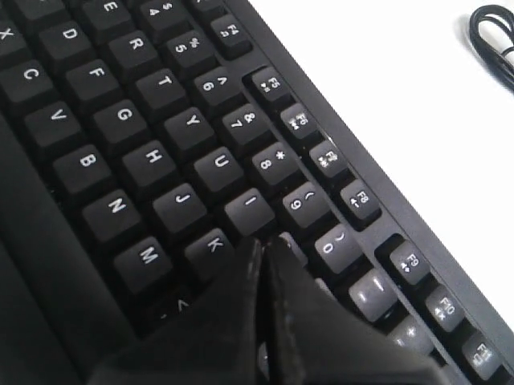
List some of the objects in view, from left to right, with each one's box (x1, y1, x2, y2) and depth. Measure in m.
- black computer keyboard: [0, 0, 514, 384]; 0.140 m
- coiled black cable: [469, 5, 514, 92]; 0.223 m

